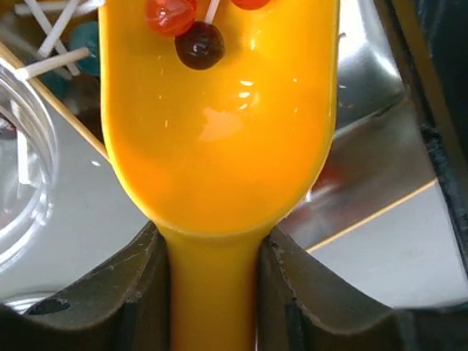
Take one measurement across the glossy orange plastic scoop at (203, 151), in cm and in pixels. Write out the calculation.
Actual size ~ 5.6 cm
Edge pixels: (108, 151), (326, 151)
Size in the image = 326 - 108 = 218 px
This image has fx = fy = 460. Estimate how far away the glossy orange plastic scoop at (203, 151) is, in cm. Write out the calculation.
Distance = focal length * actual size / size in the image = 460 * 5.6 / 218 = 11.8 cm
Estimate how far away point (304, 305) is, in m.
0.07
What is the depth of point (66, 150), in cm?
18.5
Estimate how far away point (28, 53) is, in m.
0.15
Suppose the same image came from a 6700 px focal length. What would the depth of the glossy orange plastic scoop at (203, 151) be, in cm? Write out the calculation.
Distance = focal length * actual size / size in the image = 6700 * 5.6 / 218 = 172.1 cm
